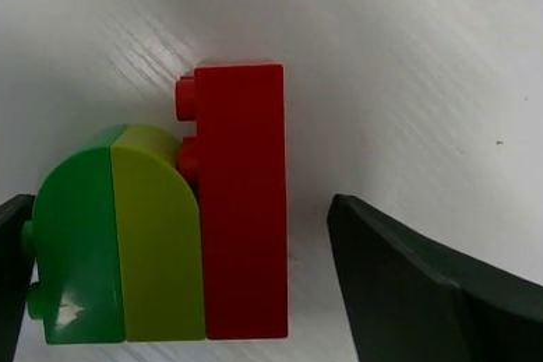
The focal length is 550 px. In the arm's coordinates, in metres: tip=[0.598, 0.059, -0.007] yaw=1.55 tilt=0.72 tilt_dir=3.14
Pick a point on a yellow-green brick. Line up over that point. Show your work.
Yellow-green brick: pixel (157, 207)
Where the gripper would land: (182, 209)
Gap right in the picture ≈ -0.005 m
Gap up in the picture ≈ 0.009 m
Picture right, in the arm's axes = (cos(yaw), sin(yaw)) = (cos(1.55), sin(1.55)) = (0.021, 1.000)
Picture up, in the arm's axes = (-sin(yaw), cos(yaw)) = (-1.000, 0.021)
Move = gap right · picture right + gap up · picture up = -0.005 · (0.021, 1.000) + 0.009 · (-1.000, 0.021) = (-0.009, -0.005) m
Goal = tip + move = (0.598, 0.059) + (-0.009, -0.005) = (0.589, 0.054) m
Distance to move = √((-0.009)² + (-0.005)²) = 0.010 m
Lined up before moving (within 0.02 m)? 0.010 < 0.02, so yes
